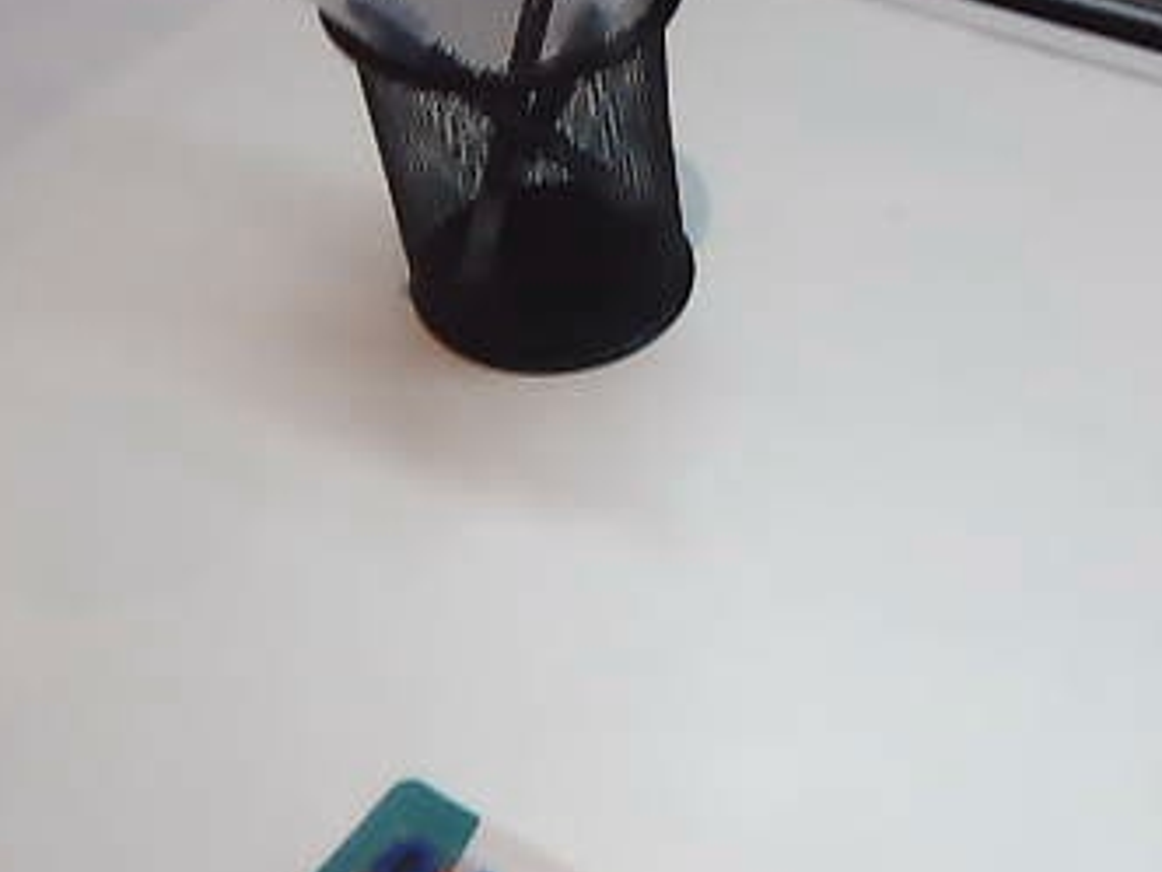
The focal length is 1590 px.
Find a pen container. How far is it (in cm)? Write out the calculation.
Position in the image: (526, 173)
Opposite edges: (376, 134), (670, 123)
Size in pixels = sqrt((670 - 376)^2 + (134 - 123)^2) = 294 px
Physical size: about 7.6 cm
Distance from the camera = focal length * physical size / size in pixels = 1590 * 7.6 / 294 = 41.1 cm
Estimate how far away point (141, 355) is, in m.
0.456
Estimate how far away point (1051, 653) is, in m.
0.387
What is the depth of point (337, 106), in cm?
52.5
